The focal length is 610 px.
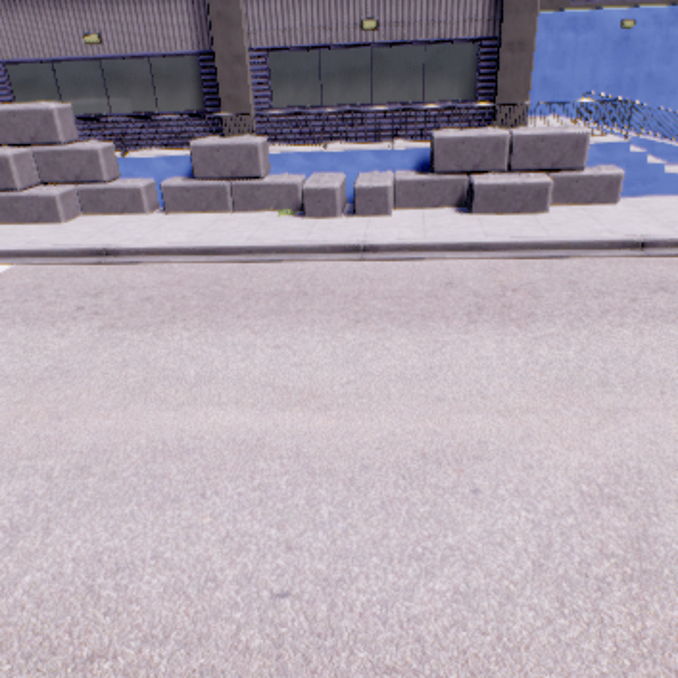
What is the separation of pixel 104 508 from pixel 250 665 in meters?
2.57

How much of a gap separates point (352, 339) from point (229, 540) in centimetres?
488

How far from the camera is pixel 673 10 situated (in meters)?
25.0

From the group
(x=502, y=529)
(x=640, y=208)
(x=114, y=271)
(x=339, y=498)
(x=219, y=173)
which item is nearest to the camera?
(x=502, y=529)

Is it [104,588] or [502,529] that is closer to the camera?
[104,588]

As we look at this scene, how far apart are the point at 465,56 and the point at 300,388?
14.2 metres

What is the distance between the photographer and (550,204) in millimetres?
17211

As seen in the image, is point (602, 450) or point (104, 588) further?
point (602, 450)

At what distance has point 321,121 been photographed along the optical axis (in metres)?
19.7

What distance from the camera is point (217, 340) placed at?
9.90 metres

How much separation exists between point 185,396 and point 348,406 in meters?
2.19

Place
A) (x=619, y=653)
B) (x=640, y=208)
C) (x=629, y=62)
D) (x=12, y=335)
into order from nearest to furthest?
(x=619, y=653)
(x=12, y=335)
(x=640, y=208)
(x=629, y=62)

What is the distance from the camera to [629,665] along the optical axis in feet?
12.9

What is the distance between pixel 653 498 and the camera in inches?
223

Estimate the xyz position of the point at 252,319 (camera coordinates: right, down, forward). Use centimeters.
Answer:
(-148, -26, 1074)

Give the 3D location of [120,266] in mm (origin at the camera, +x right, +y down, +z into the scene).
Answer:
(-4936, -1538, 14381)

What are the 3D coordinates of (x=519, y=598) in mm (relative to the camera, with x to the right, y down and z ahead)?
(1422, 2042, 4550)

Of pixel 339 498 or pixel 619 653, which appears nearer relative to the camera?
pixel 619 653

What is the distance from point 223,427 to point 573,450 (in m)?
3.99

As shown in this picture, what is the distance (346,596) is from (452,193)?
14301 mm

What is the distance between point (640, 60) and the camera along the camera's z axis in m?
25.7

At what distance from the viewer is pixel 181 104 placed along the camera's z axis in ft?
65.7

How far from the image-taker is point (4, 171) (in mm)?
17353
